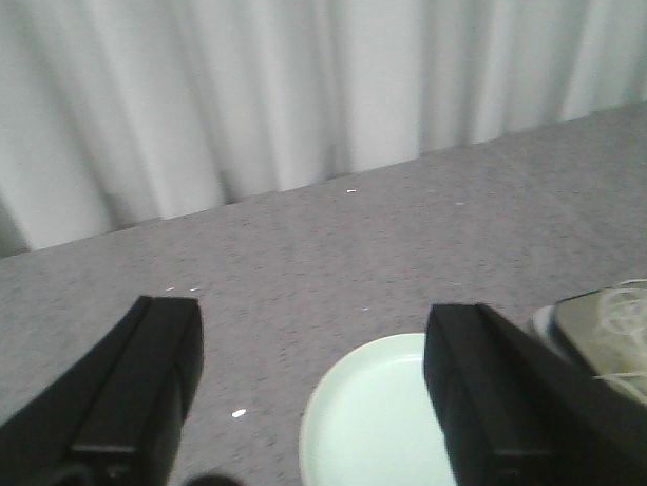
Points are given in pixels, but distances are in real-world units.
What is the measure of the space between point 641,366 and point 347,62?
39.5cm

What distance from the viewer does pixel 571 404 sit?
0.074 meters

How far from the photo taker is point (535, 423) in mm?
79

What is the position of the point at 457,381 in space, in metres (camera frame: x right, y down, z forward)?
(0.023, 0.024, 0.091)

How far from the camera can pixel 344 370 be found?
15.93 inches

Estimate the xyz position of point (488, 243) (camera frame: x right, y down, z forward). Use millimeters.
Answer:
(165, 0, 523)

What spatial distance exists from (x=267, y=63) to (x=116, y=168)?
8.24 inches

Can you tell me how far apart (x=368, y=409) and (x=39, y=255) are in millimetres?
385

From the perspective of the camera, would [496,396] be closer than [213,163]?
Yes

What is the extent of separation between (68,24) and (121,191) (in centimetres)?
19.5

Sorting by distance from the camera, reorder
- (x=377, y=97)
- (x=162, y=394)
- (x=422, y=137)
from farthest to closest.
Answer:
1. (x=422, y=137)
2. (x=377, y=97)
3. (x=162, y=394)

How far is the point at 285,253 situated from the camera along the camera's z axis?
0.531 m

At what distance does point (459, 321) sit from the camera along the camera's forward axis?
0.338 ft

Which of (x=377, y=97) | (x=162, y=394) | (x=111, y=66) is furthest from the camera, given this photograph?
(x=377, y=97)

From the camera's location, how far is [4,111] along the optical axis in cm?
45.6

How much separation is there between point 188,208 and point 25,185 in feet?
0.521

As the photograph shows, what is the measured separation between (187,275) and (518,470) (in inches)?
18.47

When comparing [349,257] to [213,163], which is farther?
[213,163]

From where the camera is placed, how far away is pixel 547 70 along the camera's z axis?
2.169ft

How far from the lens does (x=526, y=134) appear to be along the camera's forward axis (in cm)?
67.2

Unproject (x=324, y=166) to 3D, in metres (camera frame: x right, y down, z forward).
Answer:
(0.001, -0.095, 0.636)

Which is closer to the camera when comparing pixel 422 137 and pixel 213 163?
pixel 213 163

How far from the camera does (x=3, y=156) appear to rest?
476 millimetres
